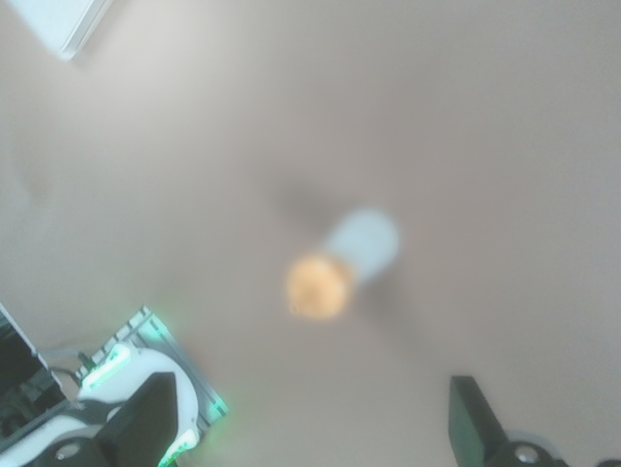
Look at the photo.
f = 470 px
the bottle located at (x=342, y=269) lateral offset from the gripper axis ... right 0.9 cm
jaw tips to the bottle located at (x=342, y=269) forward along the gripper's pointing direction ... 22.5 cm
